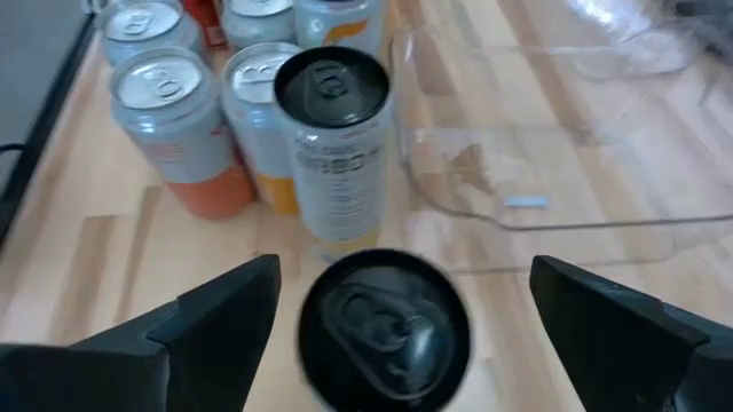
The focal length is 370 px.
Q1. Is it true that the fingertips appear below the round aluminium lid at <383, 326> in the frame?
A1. No.

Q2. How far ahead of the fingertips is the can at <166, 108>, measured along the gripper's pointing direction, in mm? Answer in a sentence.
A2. The approach depth from the fingertips to the can at <166, 108> is about 122 mm.

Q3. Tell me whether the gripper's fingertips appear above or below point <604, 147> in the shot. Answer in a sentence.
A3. The gripper's fingertips appear below point <604, 147> in the shot.

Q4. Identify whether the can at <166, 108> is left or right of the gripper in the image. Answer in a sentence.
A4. To bring the tool in line with the can at <166, 108>, nudge it left.

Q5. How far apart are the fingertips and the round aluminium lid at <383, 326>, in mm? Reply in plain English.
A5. Distance from the fingertips to the round aluminium lid at <383, 326>: 22 mm.

